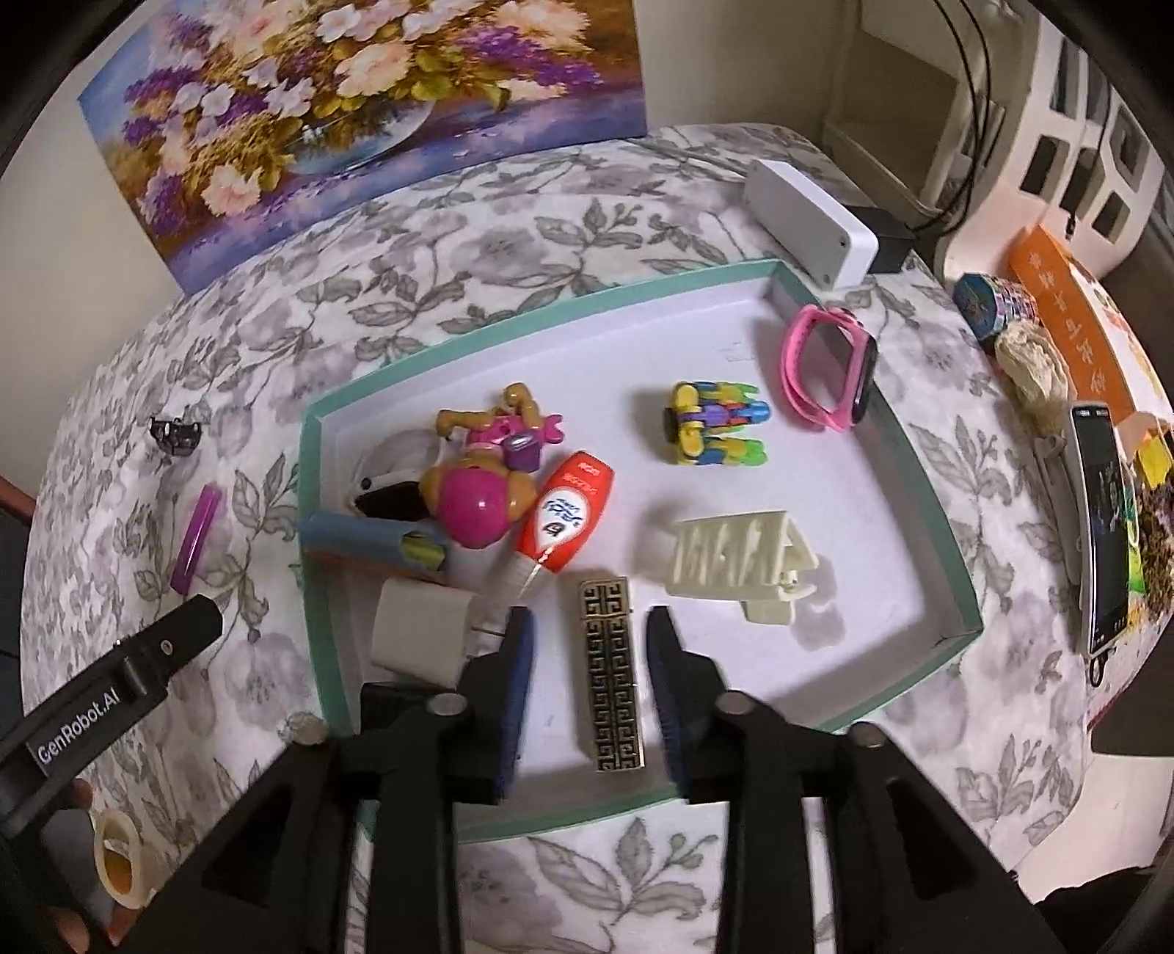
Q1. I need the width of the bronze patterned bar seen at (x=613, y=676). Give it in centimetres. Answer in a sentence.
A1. The bronze patterned bar seen at (x=613, y=676) has a width of 1.9 centimetres.

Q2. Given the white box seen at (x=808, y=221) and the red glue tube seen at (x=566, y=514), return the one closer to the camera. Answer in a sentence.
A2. Between the white box seen at (x=808, y=221) and the red glue tube seen at (x=566, y=514), the one more in the foreground is the red glue tube.

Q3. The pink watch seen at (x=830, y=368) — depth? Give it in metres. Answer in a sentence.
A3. The pink watch seen at (x=830, y=368) is at a depth of 0.212 metres.

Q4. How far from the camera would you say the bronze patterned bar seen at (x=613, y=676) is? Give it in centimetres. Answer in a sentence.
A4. From the viewpoint of this photo, the bronze patterned bar seen at (x=613, y=676) is 16.7 centimetres away.

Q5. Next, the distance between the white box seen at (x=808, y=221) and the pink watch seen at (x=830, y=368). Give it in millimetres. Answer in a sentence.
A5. Measured point to point, the white box seen at (x=808, y=221) and the pink watch seen at (x=830, y=368) are 114 millimetres apart.

